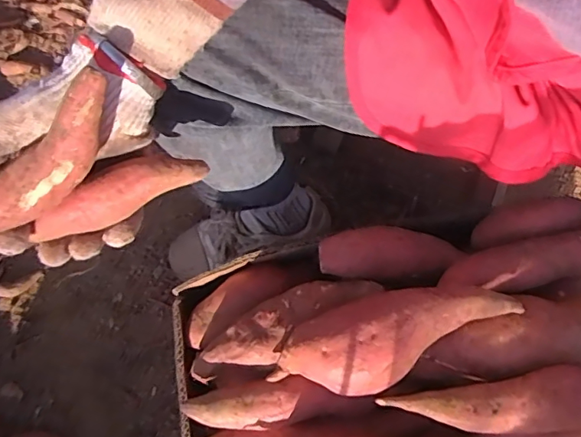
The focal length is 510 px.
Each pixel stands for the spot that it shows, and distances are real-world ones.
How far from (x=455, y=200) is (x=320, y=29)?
1.516 ft

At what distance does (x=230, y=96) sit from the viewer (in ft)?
1.342

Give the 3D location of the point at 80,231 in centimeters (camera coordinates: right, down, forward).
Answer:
(-15.0, 0.9, 37.0)

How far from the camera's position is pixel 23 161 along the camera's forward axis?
0.316 metres

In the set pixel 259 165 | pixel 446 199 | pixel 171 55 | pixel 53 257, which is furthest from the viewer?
pixel 446 199

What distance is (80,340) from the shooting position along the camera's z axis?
0.731m

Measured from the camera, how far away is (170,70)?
1.146 ft

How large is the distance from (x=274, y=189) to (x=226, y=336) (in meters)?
0.182

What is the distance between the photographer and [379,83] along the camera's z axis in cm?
38.2

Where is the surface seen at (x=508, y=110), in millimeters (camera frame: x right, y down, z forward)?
(158, -79, 363)

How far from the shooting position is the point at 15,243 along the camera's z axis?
358 mm

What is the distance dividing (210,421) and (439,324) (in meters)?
0.200

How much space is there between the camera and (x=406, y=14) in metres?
0.358

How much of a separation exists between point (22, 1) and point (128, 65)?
66.5cm

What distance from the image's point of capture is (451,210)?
75.2 cm

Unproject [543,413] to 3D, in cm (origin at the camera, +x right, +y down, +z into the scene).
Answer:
(18.0, 13.8, 36.5)

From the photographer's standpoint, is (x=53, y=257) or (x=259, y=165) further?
(x=259, y=165)

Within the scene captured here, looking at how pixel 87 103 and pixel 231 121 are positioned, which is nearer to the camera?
pixel 87 103

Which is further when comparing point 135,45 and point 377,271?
point 377,271

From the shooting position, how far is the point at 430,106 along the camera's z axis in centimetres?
38.7

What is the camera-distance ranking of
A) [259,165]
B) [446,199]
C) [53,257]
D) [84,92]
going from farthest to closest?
[446,199], [259,165], [53,257], [84,92]

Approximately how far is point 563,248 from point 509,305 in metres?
0.084

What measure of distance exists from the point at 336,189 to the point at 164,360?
13.68 inches
